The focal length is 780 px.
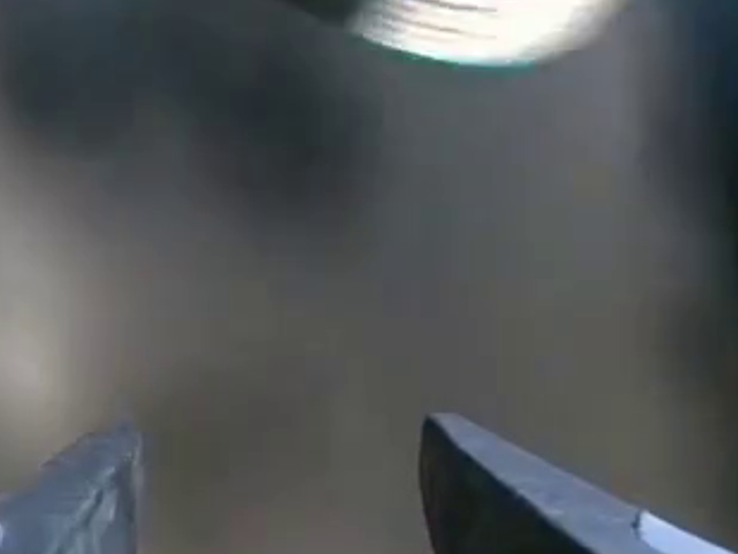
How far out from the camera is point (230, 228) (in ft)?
0.82

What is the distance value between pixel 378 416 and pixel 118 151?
0.391ft

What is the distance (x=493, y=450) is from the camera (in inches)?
3.71

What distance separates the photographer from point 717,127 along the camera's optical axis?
0.30 m

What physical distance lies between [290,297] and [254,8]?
0.10 meters

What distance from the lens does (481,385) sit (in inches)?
10.35

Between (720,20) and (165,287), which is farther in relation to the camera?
(720,20)

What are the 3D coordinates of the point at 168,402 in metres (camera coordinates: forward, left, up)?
(0.234, 0.062, -0.039)

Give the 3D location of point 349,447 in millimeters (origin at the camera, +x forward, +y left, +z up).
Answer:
(248, 7, -54)

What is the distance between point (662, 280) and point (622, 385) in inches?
1.56

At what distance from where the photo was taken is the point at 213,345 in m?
0.24

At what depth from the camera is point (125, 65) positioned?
24.8cm

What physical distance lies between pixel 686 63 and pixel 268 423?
0.648 feet

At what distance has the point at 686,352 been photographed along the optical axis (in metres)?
0.28

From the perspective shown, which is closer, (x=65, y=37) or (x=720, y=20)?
(x=65, y=37)

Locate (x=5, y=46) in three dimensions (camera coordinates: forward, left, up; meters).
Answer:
(0.238, 0.116, 0.075)

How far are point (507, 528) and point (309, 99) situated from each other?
0.20 meters

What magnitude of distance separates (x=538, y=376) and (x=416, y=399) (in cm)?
4.2

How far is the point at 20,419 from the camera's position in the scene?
0.22 meters

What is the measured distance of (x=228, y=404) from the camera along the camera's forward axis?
0.24m
